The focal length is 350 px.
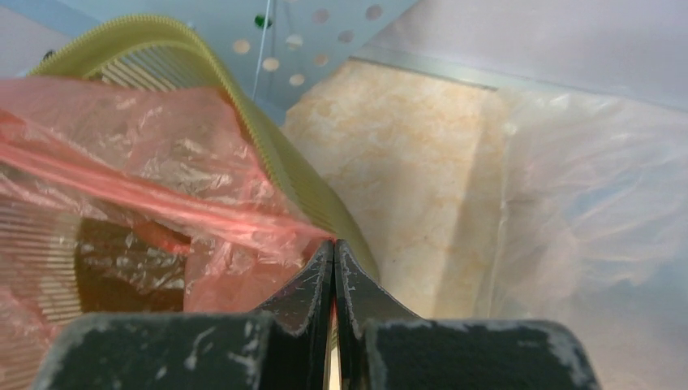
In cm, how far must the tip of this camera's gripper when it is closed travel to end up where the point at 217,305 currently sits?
6.3

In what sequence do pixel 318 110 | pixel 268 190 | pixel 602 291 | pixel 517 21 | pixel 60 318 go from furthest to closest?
pixel 318 110, pixel 517 21, pixel 60 318, pixel 602 291, pixel 268 190

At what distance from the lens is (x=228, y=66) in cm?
41.9

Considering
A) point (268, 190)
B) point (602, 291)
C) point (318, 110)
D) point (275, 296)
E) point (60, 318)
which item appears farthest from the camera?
point (318, 110)

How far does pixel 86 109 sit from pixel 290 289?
171 mm

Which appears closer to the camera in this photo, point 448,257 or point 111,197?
point 111,197

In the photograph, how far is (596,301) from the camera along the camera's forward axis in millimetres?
189

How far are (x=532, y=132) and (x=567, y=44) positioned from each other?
0.533 feet

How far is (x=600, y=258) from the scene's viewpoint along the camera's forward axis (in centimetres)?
19.9

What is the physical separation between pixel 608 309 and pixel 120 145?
269 millimetres

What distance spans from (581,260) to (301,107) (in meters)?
0.40

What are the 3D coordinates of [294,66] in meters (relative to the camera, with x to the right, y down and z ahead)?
(-0.063, -0.164, 0.439)

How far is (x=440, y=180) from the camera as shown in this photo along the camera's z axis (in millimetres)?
433

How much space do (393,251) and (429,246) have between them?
4.3cm

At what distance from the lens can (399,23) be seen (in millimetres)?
446

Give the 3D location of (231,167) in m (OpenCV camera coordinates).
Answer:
(-0.055, -0.014, 0.170)

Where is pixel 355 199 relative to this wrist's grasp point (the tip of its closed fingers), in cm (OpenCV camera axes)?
(1.9, -1.8, 30.8)

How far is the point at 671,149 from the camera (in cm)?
21.8

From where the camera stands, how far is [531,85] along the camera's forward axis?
42.8 cm

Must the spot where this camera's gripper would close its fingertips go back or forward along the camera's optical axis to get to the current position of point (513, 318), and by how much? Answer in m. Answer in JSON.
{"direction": "forward", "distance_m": 0.075}

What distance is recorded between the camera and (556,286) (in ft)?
0.67

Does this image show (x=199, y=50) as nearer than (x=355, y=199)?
Yes

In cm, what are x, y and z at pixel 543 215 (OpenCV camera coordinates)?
(13.4, 1.2, 23.3)

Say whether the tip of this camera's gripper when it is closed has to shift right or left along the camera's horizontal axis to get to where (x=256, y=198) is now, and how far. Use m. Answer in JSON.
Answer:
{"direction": "left", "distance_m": 0.036}

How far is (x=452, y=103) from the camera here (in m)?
0.45

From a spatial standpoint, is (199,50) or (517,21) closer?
(199,50)

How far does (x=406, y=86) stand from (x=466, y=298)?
279 mm
